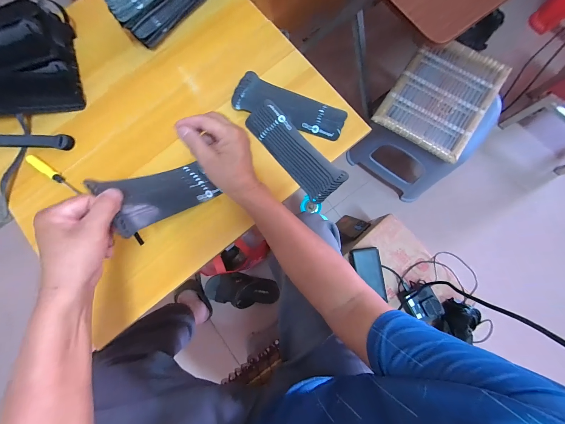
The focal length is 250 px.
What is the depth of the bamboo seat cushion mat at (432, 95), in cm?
64.5
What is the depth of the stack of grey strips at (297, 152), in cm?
43.8
